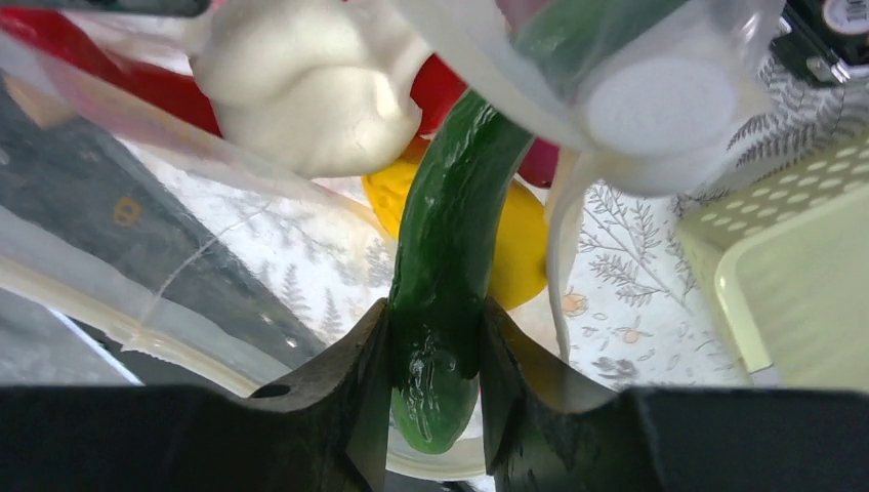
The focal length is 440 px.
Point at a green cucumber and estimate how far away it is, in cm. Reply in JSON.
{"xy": [452, 236], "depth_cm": 10.9}
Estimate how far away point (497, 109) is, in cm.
9.7
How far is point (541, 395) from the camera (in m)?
0.068
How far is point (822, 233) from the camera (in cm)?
26.8
